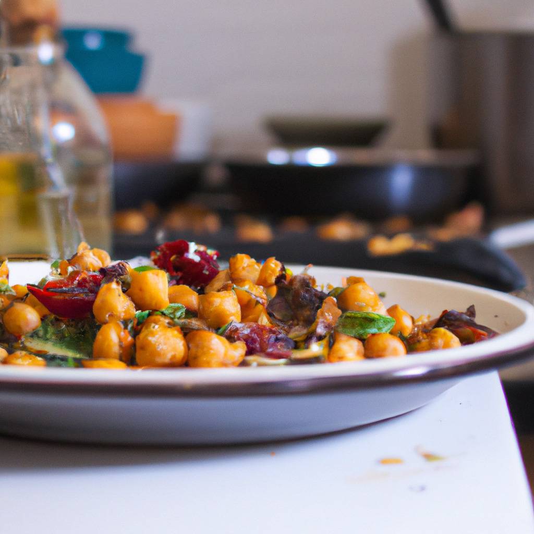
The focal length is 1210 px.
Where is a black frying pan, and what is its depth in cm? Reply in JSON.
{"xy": [354, 181], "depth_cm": 120.7}
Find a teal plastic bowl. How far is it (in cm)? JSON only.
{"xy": [104, 59], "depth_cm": 129.5}
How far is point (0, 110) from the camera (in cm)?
68.5
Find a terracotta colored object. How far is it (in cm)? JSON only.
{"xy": [138, 128], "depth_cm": 130.5}
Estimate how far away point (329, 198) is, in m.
1.222
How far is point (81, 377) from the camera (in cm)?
48.4
